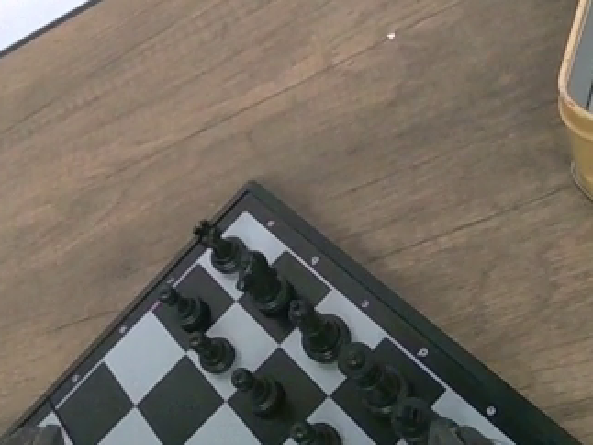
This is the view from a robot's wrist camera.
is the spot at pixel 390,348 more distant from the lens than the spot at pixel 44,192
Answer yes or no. No
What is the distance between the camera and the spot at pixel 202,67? That's 43.0 cm.
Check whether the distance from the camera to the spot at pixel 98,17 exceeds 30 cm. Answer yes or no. Yes
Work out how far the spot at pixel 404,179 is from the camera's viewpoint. Roughly 33.2 cm.
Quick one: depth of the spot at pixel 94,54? About 48.3 cm.
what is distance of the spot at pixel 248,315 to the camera Estimated at 30.9 cm.
